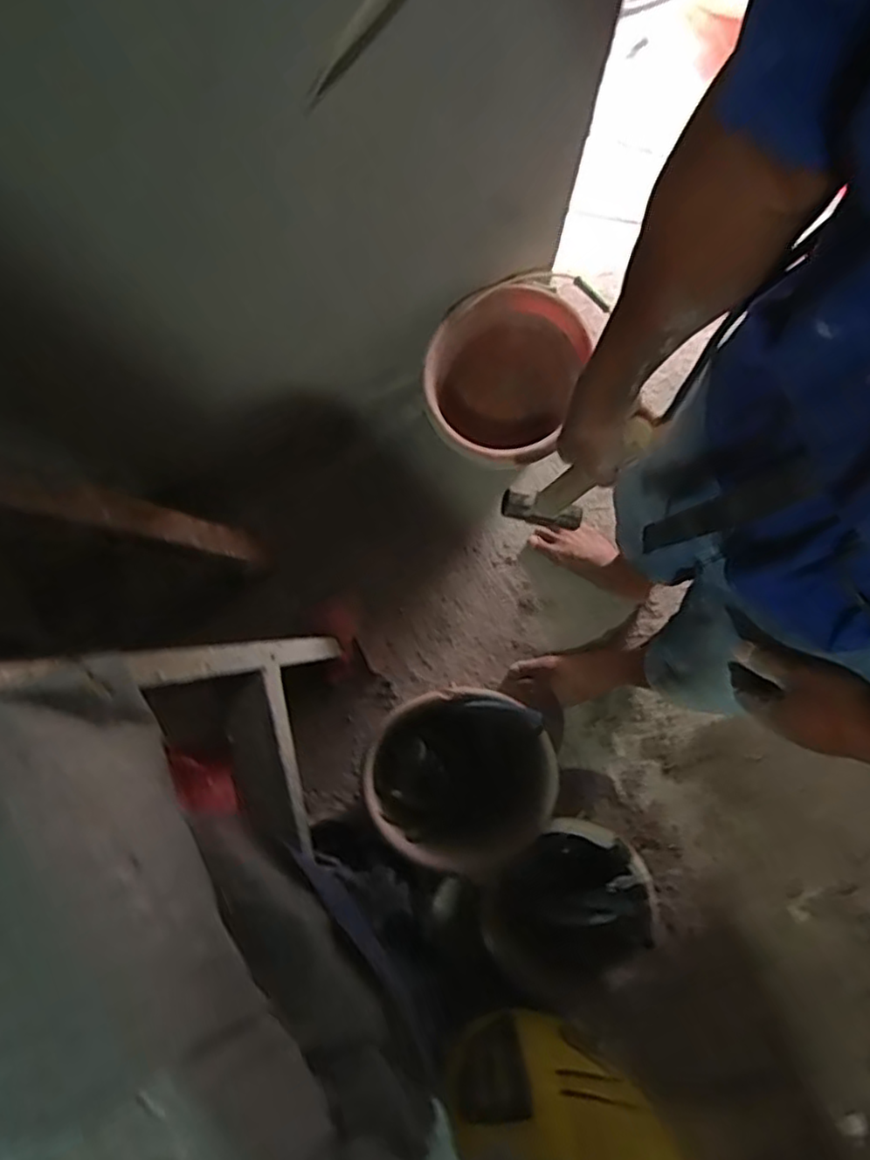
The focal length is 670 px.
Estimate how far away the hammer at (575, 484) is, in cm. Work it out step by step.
Opposite edges: (502, 515), (657, 422)
Physical size across the view ≈ 19.9 cm
Apparent size = sqrt((657 - 502)^2 + (515 - 422)^2) = 181 px
Distance from the camera = focal length * physical size / apparent size = 670 * 19.9 / 181 = 73.7 cm
